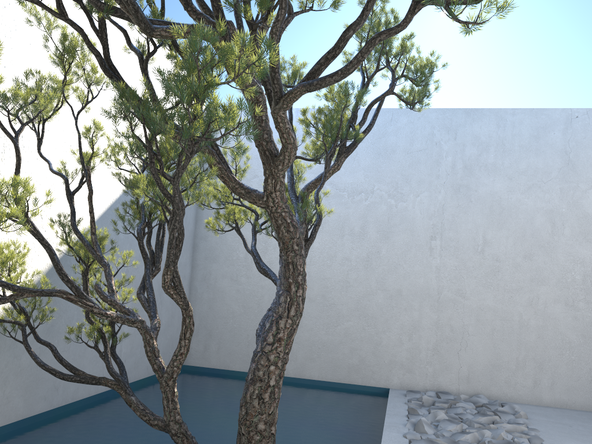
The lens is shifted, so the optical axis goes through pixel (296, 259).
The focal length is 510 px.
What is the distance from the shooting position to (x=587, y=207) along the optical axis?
4669mm

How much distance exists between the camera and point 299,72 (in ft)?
9.58

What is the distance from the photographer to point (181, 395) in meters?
4.23

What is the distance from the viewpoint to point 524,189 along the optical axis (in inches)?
189

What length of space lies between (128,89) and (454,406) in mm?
3657

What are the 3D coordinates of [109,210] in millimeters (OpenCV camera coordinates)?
(-1417, -368, 3885)

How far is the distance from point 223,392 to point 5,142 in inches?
103

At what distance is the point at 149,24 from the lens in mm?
1650

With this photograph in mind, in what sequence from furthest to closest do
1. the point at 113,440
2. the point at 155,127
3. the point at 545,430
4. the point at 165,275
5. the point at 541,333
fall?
the point at 541,333
the point at 545,430
the point at 113,440
the point at 165,275
the point at 155,127

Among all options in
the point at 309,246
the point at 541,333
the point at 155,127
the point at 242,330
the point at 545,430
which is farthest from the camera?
the point at 242,330

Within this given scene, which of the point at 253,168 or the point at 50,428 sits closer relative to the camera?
the point at 50,428

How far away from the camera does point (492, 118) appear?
4.89 m

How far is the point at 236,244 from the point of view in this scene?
17.6 ft

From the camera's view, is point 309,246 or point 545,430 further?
point 545,430

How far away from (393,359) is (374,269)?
2.93 ft

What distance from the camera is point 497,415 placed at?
4.07m

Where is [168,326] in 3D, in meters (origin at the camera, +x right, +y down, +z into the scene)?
(-1.24, 0.66, 4.99)

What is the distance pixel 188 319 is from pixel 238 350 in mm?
3169

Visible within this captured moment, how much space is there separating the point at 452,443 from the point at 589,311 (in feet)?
7.48

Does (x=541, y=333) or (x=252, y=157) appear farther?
(x=252, y=157)

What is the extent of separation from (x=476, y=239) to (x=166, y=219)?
3644 millimetres

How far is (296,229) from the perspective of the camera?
228 cm

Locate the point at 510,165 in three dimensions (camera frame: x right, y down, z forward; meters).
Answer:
(2.03, -0.88, 4.83)
